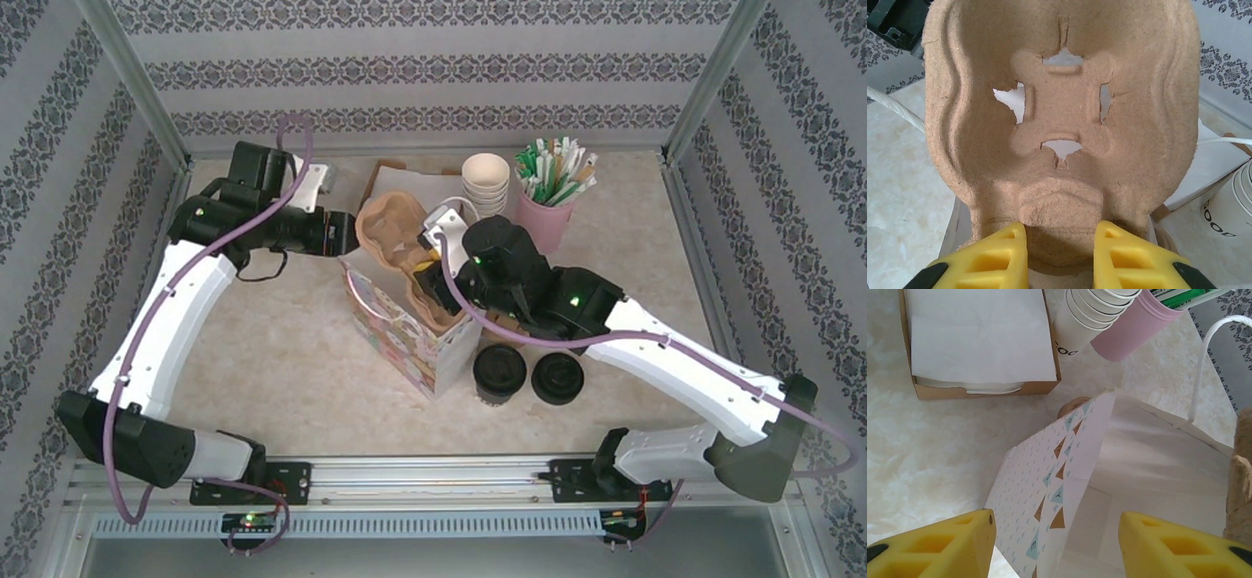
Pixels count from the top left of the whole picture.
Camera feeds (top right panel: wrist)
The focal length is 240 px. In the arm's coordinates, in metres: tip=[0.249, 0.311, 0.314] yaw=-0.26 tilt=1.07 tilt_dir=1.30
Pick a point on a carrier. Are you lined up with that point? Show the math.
Carrier: pixel (1059, 90)
Where the gripper would land if it went straight down: (1061, 236)
Gap right in the image: about 0.000 m
Gap up in the image: about 0.074 m
Image right, in the arm's axes = (cos(yaw), sin(yaw)) = (cos(-0.26), sin(-0.26)) = (0.966, -0.257)
Image up, in the arm's axes = (-sin(yaw), cos(yaw)) = (0.257, 0.966)
Move = gap right * image right + gap up * image up = 0.000 * (0.966, -0.257) + 0.074 * (0.257, 0.966) = (0.019, 0.071) m
New position = tip + move = (0.249, 0.311) + (0.019, 0.071) = (0.268, 0.382) m
Distance to move = sqrt(0.019^2 + 0.071^2) = 0.073 m
Lined up (within 0.02 m)? 0.073 >= 0.02, so no
